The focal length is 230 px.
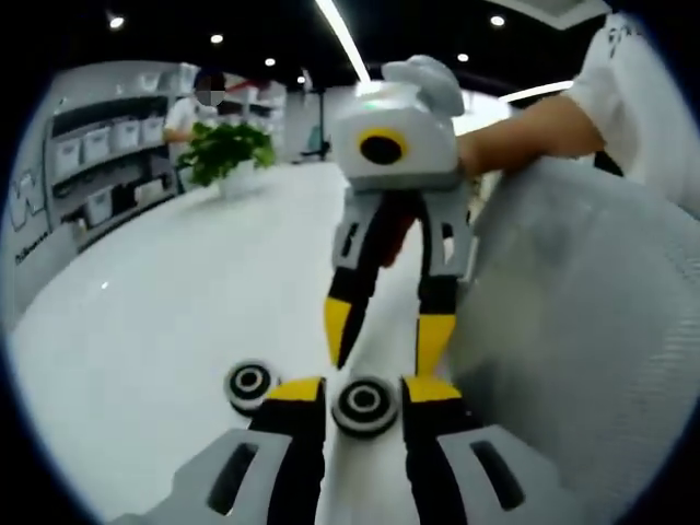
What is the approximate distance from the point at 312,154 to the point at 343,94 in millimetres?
3566

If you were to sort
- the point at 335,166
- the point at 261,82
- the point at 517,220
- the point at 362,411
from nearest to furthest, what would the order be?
the point at 362,411
the point at 517,220
the point at 335,166
the point at 261,82

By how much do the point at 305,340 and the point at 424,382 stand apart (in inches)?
5.01

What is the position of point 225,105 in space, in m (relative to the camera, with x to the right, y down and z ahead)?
(-1.809, -2.234, 2.220)

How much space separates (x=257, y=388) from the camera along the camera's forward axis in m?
0.13

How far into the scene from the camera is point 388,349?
18.8 cm

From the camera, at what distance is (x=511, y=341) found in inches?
6.28

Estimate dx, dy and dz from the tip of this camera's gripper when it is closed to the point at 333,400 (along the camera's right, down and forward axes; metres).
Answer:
(-0.019, 0.025, 0.012)

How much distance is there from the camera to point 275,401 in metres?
0.08

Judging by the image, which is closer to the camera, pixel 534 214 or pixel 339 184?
pixel 534 214

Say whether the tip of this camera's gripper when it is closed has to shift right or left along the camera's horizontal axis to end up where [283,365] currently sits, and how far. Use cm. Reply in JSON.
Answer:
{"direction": "left", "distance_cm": 6.4}

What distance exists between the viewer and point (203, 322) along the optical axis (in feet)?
0.68

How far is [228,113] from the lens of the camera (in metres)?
2.42

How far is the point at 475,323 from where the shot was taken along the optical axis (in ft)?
0.70

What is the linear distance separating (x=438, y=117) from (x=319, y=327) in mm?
193

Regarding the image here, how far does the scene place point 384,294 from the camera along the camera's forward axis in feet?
0.83

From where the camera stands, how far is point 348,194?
17.0cm

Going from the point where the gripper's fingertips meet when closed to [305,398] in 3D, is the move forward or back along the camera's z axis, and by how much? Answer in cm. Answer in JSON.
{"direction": "back", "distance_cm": 3.3}

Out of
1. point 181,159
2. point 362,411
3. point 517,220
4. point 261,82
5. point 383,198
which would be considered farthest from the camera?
point 261,82

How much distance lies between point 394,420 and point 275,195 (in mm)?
721

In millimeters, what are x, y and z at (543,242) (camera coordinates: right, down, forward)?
(167, -23, 159)

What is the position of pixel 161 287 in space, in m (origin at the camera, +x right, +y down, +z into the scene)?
(-0.294, 0.029, 0.255)

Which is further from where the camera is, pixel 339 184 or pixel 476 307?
pixel 339 184

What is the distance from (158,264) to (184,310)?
199mm

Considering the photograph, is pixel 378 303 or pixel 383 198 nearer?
pixel 383 198

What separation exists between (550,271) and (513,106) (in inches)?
224.34

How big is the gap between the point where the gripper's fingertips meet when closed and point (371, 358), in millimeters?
67
